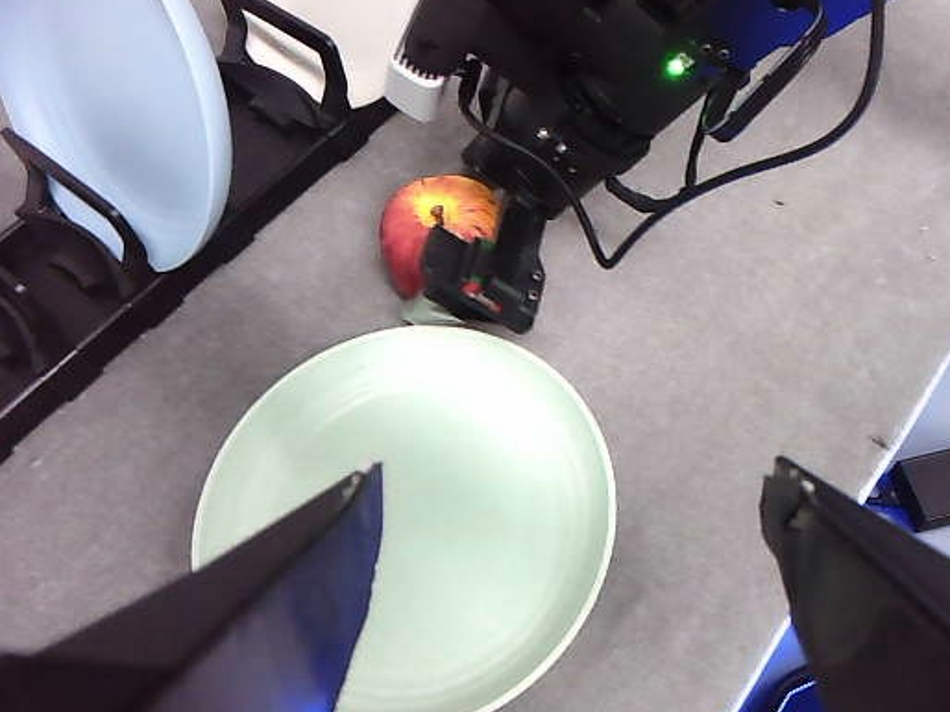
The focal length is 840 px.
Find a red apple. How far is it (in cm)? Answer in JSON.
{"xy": [427, 220], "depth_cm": 44.6}
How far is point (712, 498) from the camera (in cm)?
42.8
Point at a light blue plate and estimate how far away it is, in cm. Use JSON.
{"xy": [108, 78], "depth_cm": 46.5}
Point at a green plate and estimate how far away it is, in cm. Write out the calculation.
Location: (413, 557)
Endpoints: (294, 369), (544, 674)
Apparent size = √((544 - 294)² + (674 - 369)²) = 394 px
Actual size ≈ 19.9 cm
Depth = focal length · actual size / apparent size = 840 · 19.9 / 394 = 42.4 cm
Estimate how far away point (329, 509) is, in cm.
11.2
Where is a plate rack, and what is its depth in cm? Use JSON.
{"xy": [82, 319], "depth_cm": 48.0}
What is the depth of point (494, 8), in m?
0.33
